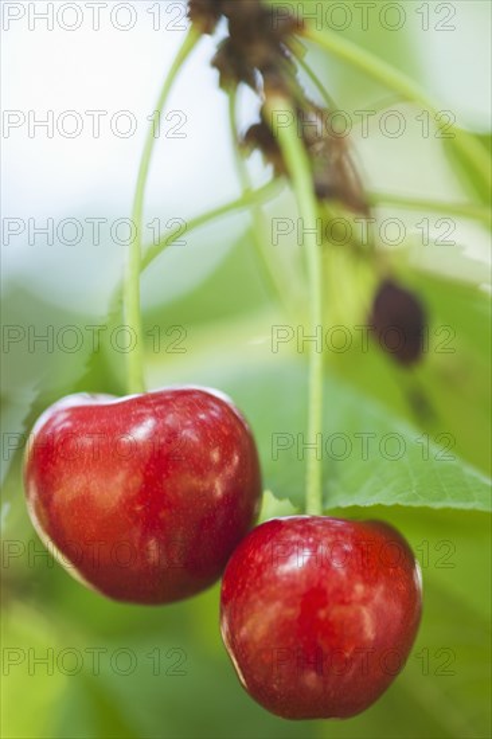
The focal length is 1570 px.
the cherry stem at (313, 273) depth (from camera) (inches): 6.4
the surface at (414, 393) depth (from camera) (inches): 8.5
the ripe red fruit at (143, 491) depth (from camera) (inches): 6.1
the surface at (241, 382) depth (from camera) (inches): 8.3
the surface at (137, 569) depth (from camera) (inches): 6.2
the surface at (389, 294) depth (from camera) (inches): 8.1
